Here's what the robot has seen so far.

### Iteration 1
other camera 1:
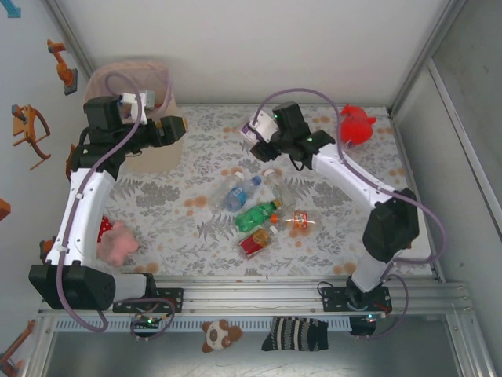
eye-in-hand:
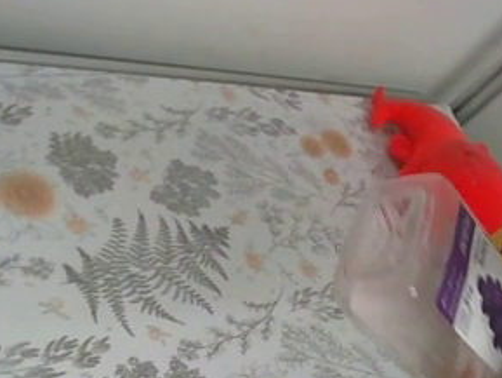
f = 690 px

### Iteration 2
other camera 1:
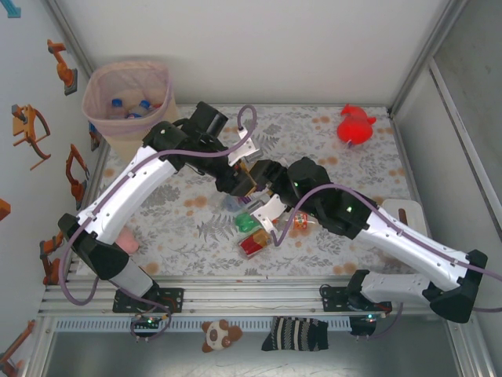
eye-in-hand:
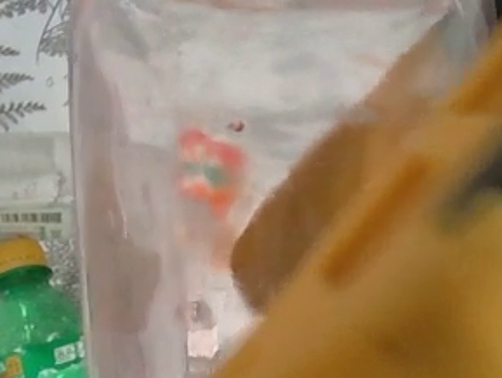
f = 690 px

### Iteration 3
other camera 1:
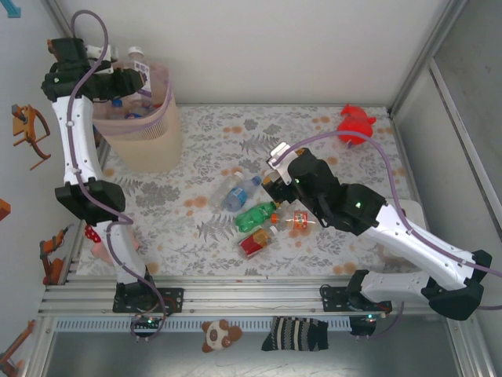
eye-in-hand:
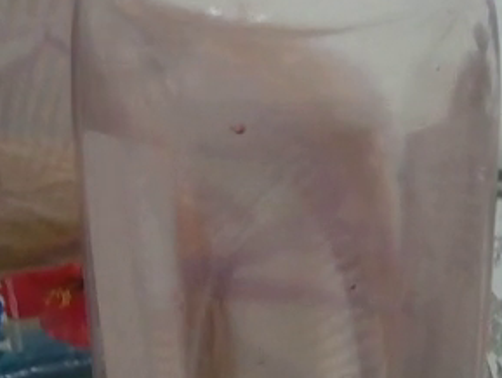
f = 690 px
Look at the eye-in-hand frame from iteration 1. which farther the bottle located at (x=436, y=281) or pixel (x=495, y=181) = pixel (x=495, y=181)
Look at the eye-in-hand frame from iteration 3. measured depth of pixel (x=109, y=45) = 2.5 inches
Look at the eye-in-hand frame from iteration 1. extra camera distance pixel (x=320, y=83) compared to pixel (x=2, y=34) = 8.4 inches
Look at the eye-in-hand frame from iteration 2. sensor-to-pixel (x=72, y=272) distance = 15.0 inches
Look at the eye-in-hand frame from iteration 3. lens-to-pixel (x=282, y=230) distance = 2.4 inches
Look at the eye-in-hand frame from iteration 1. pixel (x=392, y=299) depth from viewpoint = 10.5 inches
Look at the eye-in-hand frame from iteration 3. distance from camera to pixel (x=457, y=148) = 2.6 inches
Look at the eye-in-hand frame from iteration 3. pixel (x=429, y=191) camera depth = 2.5 inches
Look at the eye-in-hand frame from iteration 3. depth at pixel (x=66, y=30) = 8.2 inches
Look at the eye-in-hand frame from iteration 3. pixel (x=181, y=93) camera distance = 2.4 inches
